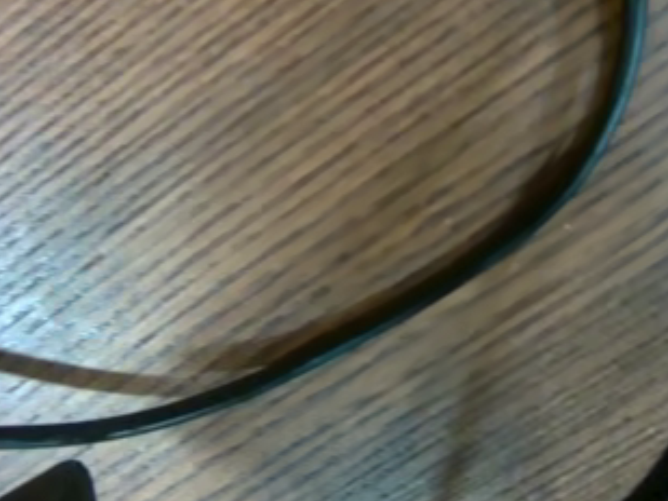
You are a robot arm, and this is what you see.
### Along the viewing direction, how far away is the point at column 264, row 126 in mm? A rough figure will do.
106

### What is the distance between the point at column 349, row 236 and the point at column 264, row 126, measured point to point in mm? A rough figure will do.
21

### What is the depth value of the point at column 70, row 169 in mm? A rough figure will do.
109

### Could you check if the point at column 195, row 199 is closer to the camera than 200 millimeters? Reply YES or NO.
YES

